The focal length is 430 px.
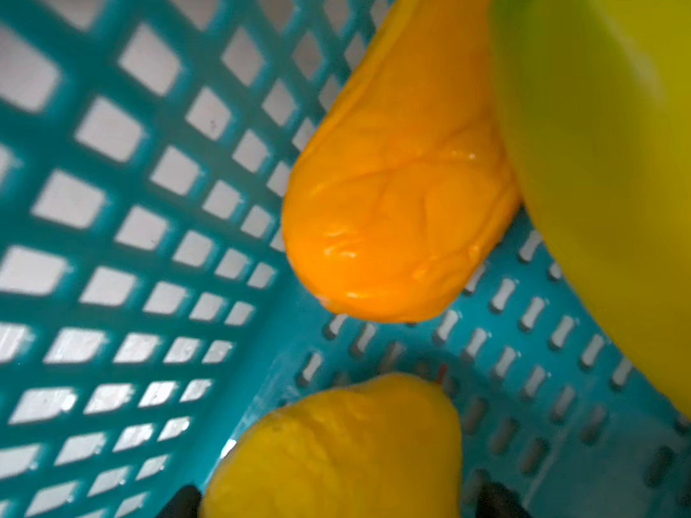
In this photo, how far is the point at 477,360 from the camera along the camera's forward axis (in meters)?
0.12

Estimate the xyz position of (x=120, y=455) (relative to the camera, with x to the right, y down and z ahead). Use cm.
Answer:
(-5.1, 4.2, 9.6)

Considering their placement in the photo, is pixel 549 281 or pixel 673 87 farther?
pixel 549 281

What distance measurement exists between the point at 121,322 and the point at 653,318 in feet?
0.31

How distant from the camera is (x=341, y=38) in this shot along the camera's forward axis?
0.09 metres

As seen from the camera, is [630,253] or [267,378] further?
[267,378]

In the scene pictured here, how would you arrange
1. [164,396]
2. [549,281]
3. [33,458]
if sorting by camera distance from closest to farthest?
1. [33,458]
2. [164,396]
3. [549,281]

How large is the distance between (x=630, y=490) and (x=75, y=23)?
0.15 m

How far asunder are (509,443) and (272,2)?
0.11 metres

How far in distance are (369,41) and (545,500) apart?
0.12 m

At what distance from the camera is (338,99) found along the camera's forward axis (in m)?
0.09

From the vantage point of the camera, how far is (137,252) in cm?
7.3

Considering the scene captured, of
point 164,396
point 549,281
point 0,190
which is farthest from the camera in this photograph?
point 549,281

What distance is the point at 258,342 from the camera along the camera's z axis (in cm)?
12.3

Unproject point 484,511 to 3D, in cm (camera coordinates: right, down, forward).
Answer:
(3.0, 5.1, 9.2)

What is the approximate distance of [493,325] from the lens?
120mm

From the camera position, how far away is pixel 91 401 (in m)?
0.08

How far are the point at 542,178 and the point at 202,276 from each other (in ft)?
0.22

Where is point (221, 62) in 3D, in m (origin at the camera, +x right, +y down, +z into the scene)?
(-0.020, -0.030, 0.070)

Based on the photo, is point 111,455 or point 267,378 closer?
point 111,455

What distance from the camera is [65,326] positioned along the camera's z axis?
0.222 feet

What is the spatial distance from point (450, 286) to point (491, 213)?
0.01 metres

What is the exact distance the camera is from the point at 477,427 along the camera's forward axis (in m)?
0.12
